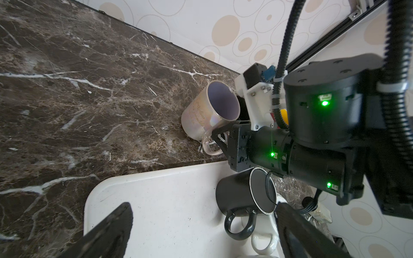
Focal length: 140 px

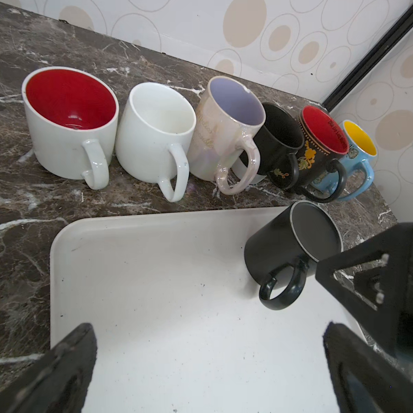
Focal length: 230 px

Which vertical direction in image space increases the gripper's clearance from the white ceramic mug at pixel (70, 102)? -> down
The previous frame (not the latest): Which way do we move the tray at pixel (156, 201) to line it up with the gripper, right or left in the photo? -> right
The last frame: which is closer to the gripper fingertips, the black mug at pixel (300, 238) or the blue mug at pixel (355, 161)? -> the black mug
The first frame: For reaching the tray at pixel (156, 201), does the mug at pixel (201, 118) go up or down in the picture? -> down
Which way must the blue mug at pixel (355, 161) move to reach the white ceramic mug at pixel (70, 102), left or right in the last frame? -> left
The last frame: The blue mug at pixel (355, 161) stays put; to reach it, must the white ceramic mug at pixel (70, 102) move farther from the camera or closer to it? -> farther
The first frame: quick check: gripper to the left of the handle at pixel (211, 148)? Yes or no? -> yes
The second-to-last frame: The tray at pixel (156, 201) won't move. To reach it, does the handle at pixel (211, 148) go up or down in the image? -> down
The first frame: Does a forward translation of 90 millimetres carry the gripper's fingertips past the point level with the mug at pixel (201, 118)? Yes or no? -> no
